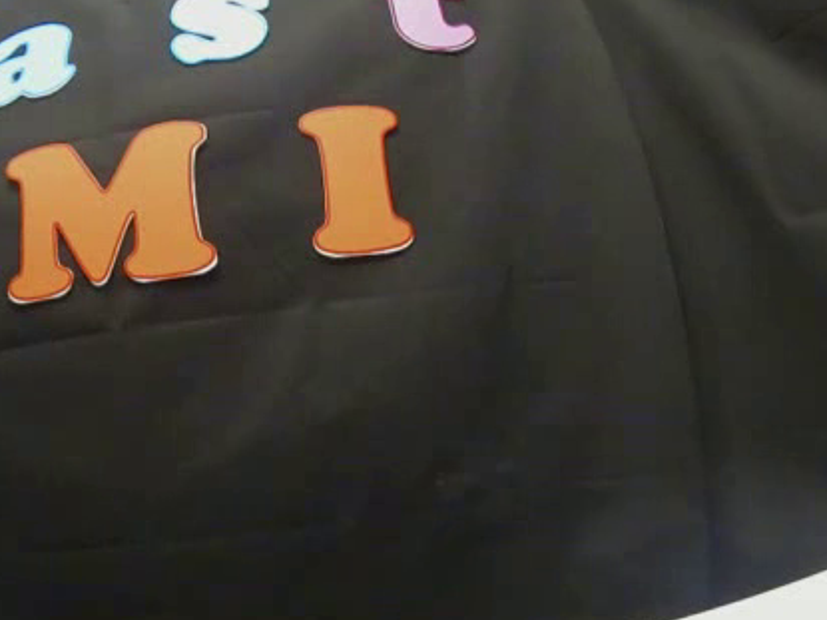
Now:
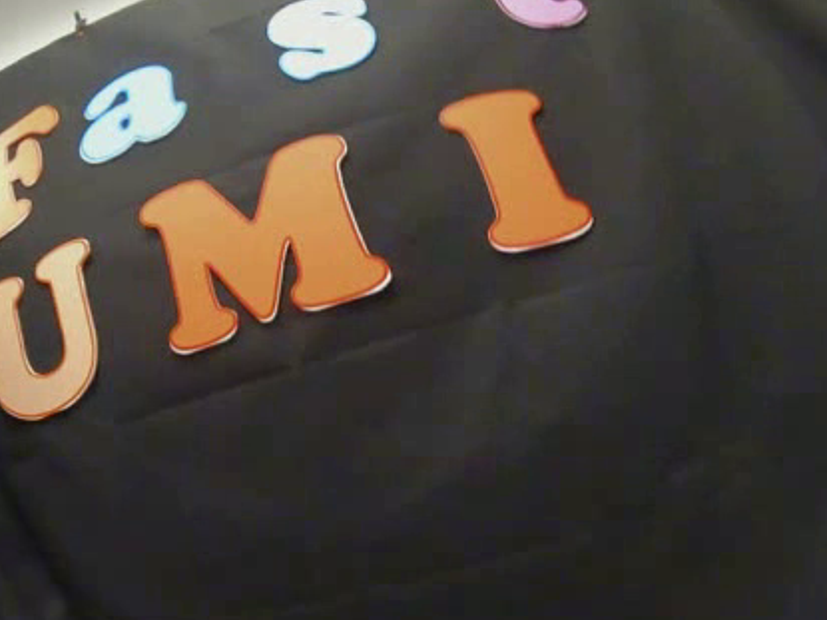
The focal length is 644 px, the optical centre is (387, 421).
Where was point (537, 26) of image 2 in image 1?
[421, 48]
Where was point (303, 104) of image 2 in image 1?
[182, 86]
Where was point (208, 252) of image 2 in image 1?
[59, 212]
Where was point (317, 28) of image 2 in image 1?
[217, 16]
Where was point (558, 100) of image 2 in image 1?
[415, 122]
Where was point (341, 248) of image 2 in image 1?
[178, 228]
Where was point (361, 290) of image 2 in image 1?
[187, 270]
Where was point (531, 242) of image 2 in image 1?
[351, 250]
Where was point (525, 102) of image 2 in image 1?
[382, 119]
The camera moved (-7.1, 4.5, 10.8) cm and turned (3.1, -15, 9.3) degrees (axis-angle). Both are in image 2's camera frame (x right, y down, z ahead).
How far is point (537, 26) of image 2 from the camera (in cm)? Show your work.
Same point in image 1: (421, 48)
Lens distortion: too large to triangulate
Depth ≈ 103.2 cm
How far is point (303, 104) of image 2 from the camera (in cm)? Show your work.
Same point in image 1: (182, 86)
Lens distortion: too large to triangulate
Depth ≈ 110.4 cm
